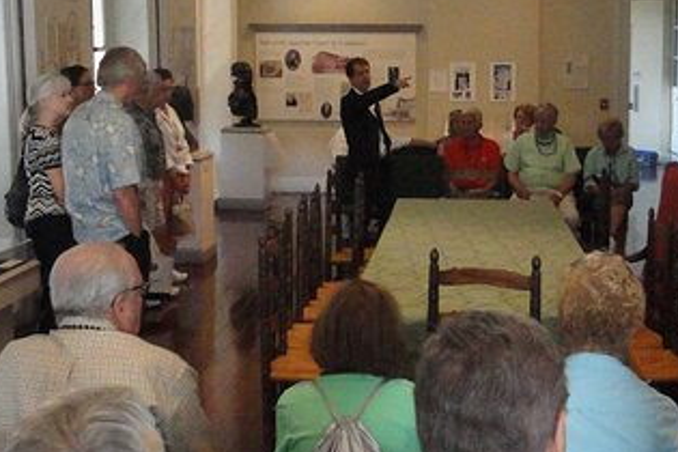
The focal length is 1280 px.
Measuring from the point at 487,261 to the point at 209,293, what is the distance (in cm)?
355

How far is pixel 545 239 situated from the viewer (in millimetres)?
6060

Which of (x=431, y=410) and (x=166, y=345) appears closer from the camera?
(x=431, y=410)

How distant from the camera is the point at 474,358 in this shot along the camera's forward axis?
1.88m

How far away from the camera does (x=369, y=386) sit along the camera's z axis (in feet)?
10.4

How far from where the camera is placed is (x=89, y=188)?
6004 millimetres

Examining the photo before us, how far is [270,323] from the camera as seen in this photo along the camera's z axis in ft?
13.7

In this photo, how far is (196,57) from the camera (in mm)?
12359

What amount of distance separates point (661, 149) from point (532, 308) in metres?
16.1

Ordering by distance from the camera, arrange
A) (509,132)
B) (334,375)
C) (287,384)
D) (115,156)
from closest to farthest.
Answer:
(334,375) → (287,384) → (115,156) → (509,132)

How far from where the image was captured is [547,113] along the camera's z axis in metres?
8.54

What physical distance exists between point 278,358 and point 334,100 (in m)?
10.1

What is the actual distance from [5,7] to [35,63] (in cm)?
39

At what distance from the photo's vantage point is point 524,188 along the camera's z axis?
847 centimetres

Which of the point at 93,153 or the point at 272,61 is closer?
the point at 93,153

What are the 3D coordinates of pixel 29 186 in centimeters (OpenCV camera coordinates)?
(-151, -20, 641)

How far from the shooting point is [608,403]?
3017 millimetres

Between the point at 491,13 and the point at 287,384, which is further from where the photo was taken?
the point at 491,13

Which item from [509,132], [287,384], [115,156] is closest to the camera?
[287,384]

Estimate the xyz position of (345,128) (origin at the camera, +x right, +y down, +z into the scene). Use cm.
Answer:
(5, -78, 1013)

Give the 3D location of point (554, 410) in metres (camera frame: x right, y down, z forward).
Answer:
(0.31, 0.27, 1.85)

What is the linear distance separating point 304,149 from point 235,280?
5333mm

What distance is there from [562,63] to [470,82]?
3.43 feet
